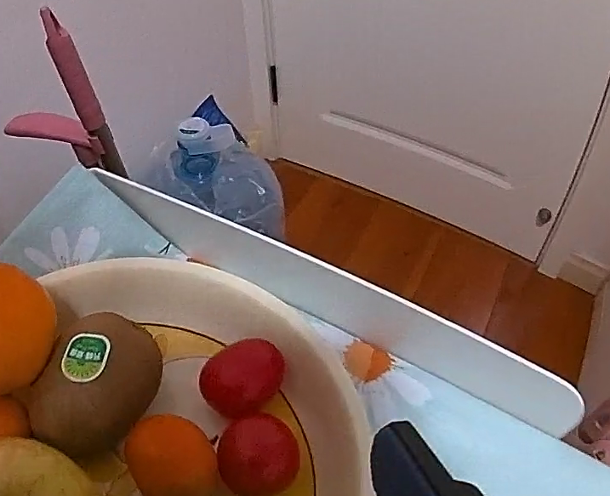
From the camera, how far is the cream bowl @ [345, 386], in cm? The camera is 19.0 centimeters from the cream bowl @ [345, 386].
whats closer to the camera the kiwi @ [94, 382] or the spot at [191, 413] The kiwi @ [94, 382].
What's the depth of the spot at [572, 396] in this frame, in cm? Depth: 18.9 centimeters.
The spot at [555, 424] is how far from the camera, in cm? Its depth is about 20.2 centimeters.
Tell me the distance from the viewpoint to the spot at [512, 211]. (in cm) I'd say 119.0 centimeters.
